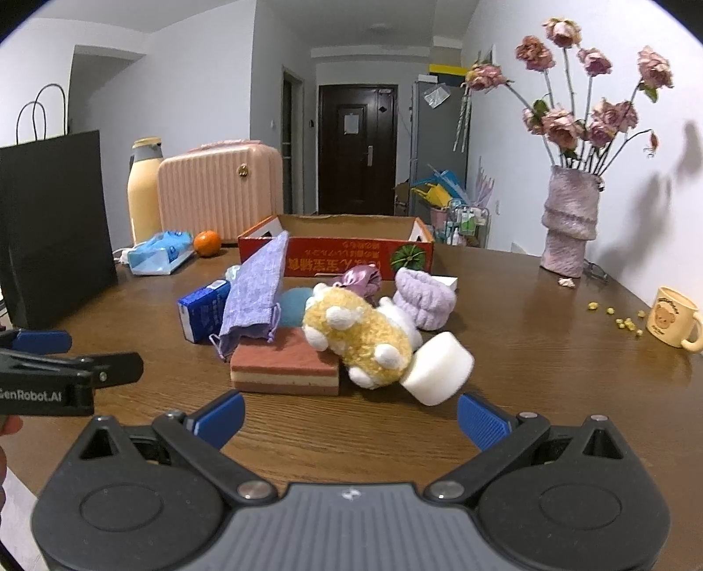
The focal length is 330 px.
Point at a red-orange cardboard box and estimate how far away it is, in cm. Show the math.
Location: (323, 244)
Endpoints: (238, 243), (433, 249)
Size in the image = sqrt((433 - 238)^2 + (249 - 243)^2) = 195 px
Actual size ≈ 31.9 cm
Depth = focal length * actual size / size in the image = 330 * 31.9 / 195 = 54.0 cm
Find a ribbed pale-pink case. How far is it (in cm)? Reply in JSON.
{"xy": [223, 187], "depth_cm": 64.5}
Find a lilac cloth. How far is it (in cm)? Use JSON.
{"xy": [421, 296], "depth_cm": 37.5}
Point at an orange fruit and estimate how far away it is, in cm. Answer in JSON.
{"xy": [208, 242], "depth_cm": 63.7}
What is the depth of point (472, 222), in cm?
195.0
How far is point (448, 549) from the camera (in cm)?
4.0
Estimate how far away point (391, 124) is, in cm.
410.5
